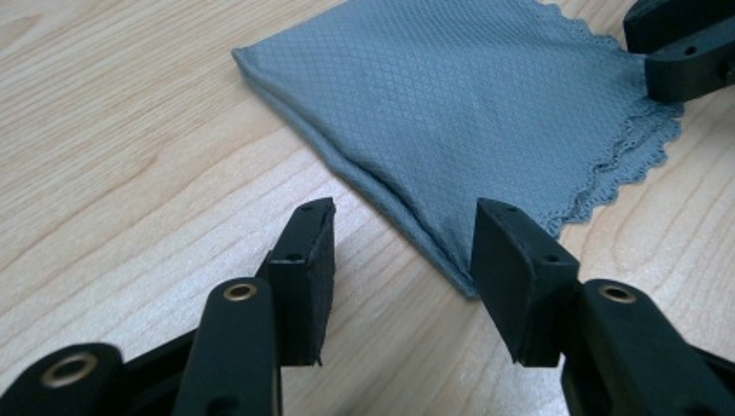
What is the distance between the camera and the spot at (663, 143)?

13.4 cm or so.

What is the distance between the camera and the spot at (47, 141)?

12.7 cm or so.

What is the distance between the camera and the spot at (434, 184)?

11.6 cm or so.

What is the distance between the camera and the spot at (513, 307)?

7.4 cm or so.

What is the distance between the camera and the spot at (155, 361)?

6.1 cm or so.

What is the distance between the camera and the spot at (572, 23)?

15.9 cm or so.

